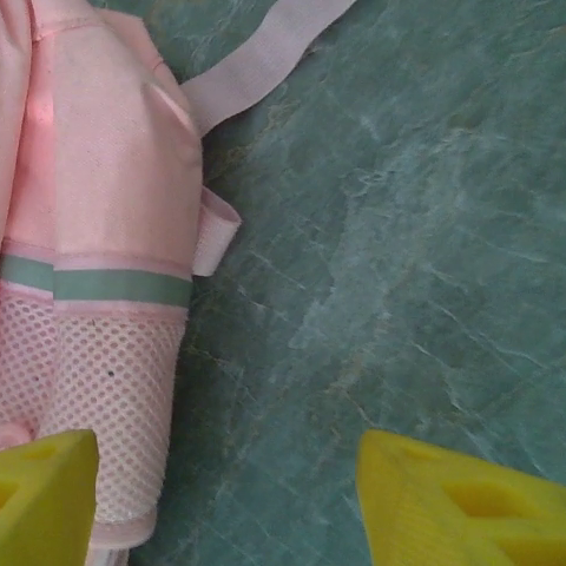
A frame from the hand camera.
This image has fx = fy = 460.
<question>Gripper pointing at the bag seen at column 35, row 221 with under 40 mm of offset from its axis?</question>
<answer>Nope</answer>
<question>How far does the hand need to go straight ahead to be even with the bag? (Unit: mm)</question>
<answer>82</answer>
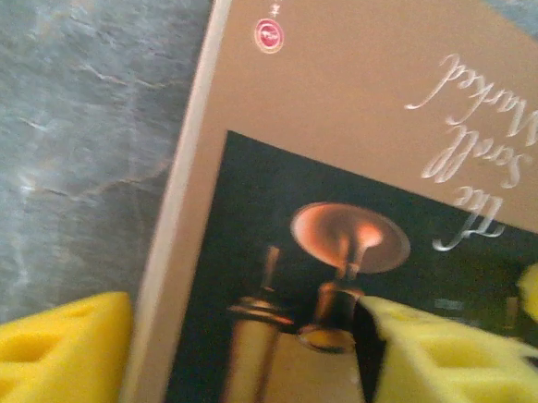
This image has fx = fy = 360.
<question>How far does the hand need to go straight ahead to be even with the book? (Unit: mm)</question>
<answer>26</answer>
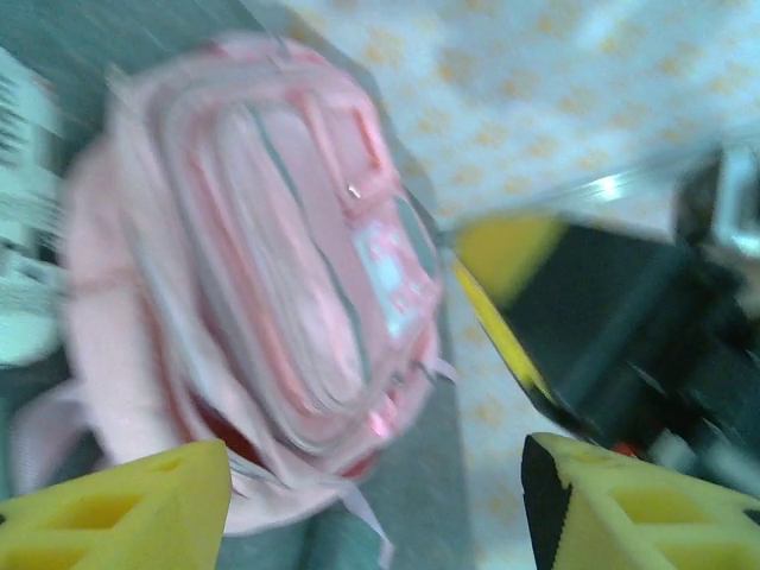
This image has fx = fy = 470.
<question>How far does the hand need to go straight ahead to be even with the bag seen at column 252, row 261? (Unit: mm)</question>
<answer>176</answer>
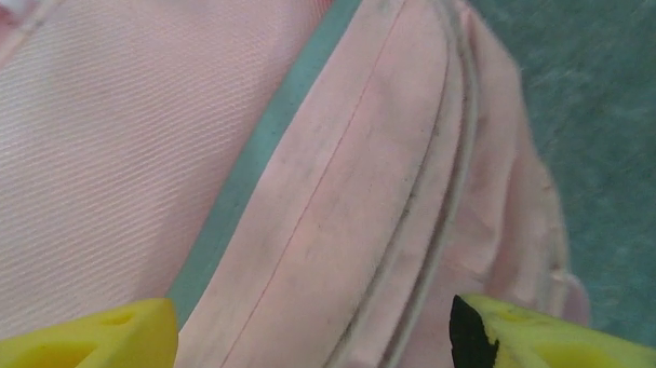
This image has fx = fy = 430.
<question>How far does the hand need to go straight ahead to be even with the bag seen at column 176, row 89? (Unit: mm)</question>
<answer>77</answer>
